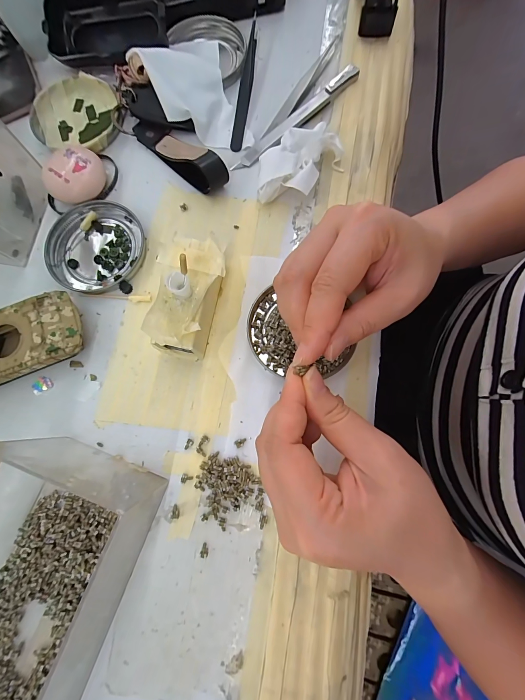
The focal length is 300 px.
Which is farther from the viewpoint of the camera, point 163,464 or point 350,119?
point 350,119

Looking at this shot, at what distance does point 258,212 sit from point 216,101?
116 mm

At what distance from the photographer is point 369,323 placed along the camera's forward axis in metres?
0.16

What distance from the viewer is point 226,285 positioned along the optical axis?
0.24 meters

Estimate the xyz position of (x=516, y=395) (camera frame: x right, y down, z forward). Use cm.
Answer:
(15.6, 2.8, 18.3)

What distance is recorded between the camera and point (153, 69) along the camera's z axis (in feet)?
0.82

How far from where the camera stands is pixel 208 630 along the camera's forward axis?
19.2cm

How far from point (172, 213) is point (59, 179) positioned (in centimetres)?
8.9

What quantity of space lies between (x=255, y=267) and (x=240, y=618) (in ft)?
0.80

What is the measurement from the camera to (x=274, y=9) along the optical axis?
0.29 metres

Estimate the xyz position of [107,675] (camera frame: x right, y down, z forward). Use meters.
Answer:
(-0.099, 0.208, 0.191)

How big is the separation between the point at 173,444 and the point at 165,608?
0.10 meters

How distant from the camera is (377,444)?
0.476 ft

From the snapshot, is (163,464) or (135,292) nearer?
(163,464)

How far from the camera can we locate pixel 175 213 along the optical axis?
25.3 cm

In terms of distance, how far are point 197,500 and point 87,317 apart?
0.539ft

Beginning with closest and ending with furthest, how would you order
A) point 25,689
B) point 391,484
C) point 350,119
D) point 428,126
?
point 391,484
point 25,689
point 350,119
point 428,126

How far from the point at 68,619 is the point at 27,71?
0.45 m

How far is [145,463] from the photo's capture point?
214mm

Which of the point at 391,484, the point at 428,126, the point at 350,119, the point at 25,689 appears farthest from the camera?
the point at 428,126

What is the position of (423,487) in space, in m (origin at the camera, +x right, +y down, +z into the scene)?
(0.079, 0.068, 0.147)

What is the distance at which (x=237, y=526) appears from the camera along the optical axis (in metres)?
0.20

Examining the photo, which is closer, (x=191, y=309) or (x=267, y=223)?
(x=191, y=309)
